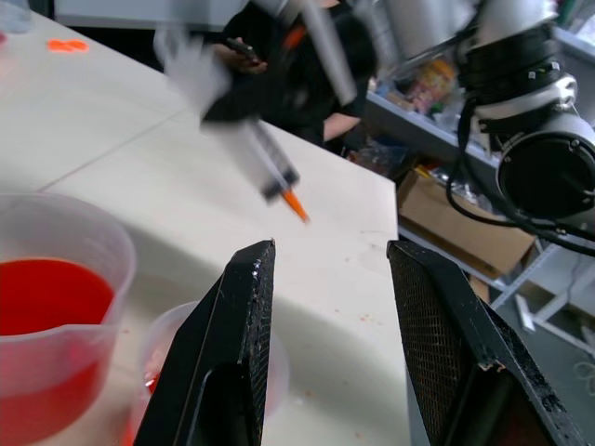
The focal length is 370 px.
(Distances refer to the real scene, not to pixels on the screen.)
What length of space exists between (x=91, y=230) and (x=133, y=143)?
0.296 metres

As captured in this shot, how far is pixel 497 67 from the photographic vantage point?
9.75 inches

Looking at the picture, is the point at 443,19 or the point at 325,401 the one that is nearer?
the point at 443,19

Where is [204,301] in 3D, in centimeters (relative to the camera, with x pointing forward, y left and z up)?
(7.1, 1.8, -1.5)

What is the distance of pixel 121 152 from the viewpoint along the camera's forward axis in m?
0.452

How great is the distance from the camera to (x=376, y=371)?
342 millimetres

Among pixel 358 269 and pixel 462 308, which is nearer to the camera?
pixel 462 308

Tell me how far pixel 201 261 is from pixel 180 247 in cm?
2.6

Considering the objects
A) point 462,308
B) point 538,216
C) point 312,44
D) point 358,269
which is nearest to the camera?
point 462,308

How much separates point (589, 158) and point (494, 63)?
8.7cm

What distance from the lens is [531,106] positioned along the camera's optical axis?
0.821ft

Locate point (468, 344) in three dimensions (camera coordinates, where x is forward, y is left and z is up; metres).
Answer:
(0.060, -0.028, -0.020)

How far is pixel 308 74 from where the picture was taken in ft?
0.693

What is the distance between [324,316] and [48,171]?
32.3 centimetres

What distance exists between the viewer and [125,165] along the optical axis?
434mm

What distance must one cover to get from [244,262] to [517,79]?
0.256 meters

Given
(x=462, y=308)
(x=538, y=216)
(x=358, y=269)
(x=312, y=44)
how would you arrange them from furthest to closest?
1. (x=358, y=269)
2. (x=538, y=216)
3. (x=312, y=44)
4. (x=462, y=308)

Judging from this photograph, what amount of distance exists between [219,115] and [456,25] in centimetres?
15.7

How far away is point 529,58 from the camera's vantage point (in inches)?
9.44

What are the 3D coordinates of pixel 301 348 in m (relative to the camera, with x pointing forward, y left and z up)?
(0.327, -0.004, -0.111)

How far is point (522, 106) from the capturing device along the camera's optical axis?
0.253m

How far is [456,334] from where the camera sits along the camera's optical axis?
0.205 ft
